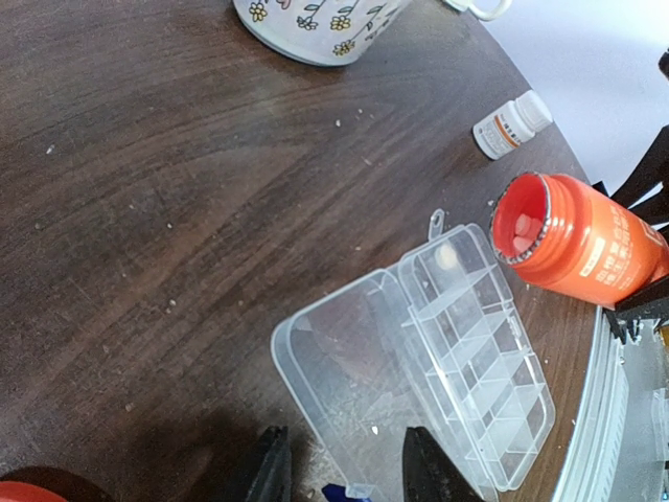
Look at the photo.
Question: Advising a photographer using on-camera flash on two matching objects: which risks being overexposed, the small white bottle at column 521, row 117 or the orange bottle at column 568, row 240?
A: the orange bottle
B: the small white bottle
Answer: A

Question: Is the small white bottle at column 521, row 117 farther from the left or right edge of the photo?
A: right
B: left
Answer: B

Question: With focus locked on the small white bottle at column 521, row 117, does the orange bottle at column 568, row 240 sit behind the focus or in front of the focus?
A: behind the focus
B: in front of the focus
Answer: B

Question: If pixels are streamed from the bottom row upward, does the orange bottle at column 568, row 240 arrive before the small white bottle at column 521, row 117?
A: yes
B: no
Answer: A

